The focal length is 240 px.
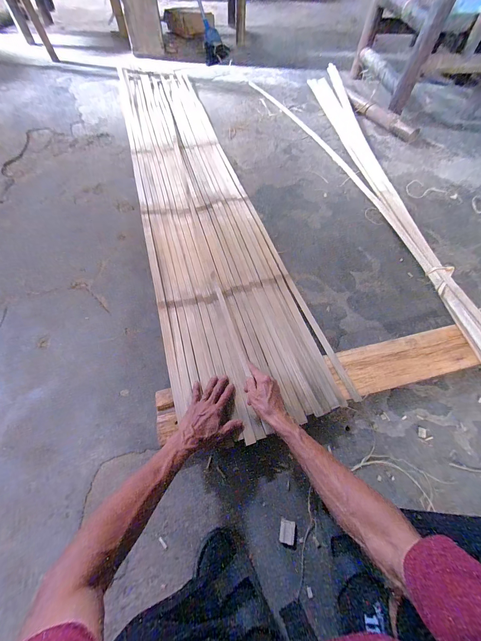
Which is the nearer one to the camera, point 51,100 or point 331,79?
point 51,100

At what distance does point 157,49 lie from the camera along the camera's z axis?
147.3cm

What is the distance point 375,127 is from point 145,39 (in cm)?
143.3

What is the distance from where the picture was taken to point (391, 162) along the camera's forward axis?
1094 mm

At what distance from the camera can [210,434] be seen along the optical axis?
0.445 m

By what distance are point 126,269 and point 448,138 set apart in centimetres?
155.1

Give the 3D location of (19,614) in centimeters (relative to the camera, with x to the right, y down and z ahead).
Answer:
(-37.4, 49.8, 40.7)

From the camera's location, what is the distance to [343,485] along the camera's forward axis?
1.097ft

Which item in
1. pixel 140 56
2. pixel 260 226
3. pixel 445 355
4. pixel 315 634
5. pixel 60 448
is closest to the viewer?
pixel 315 634

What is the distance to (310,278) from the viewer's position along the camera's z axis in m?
0.756

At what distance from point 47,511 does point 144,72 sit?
6.387 feet

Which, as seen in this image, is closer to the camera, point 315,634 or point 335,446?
point 315,634

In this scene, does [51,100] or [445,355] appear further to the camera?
[51,100]

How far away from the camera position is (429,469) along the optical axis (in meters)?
0.524

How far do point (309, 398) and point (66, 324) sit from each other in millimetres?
659

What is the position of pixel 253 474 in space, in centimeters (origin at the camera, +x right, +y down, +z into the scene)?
(2.9, 33.5, 52.3)

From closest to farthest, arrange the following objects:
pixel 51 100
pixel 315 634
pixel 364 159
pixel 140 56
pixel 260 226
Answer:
1. pixel 315 634
2. pixel 260 226
3. pixel 364 159
4. pixel 51 100
5. pixel 140 56

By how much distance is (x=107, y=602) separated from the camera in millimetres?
411

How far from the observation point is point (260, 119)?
1.187m

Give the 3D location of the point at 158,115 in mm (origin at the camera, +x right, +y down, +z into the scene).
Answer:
(-394, -985, 1156)

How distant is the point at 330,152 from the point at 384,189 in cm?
32.6

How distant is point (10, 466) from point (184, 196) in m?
0.904

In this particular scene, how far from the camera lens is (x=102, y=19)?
1.646 m
